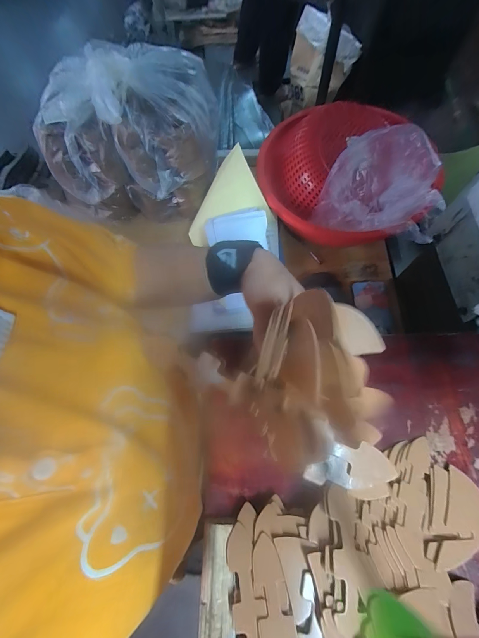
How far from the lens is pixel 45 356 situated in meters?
0.185

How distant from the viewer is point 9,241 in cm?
20.8

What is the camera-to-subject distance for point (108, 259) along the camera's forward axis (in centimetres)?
29.1

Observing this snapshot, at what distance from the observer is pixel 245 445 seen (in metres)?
0.343

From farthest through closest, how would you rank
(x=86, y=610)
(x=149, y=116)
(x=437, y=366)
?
(x=149, y=116), (x=437, y=366), (x=86, y=610)

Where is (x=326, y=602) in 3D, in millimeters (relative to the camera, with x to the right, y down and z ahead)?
(78, 254, 242)

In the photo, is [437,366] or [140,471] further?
[437,366]

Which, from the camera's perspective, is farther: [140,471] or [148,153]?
[148,153]

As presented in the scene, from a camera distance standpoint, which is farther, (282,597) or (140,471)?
(282,597)

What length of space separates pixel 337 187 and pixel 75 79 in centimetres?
59.4

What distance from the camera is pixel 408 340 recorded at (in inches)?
14.84

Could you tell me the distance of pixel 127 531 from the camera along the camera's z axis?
178mm

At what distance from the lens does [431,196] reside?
529mm

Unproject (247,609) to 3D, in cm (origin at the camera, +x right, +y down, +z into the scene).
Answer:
(0.8, 27.7, 25.8)

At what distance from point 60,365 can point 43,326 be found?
30 mm

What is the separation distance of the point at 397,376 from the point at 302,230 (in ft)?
1.177

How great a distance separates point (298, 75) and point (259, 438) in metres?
2.092

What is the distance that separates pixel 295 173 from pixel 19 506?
0.659 m

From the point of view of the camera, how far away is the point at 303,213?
628mm

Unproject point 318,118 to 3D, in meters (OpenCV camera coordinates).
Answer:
(0.170, -0.430, 0.577)

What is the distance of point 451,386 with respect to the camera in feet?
1.171

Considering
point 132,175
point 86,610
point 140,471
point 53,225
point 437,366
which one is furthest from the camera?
point 132,175

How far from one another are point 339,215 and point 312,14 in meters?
1.481
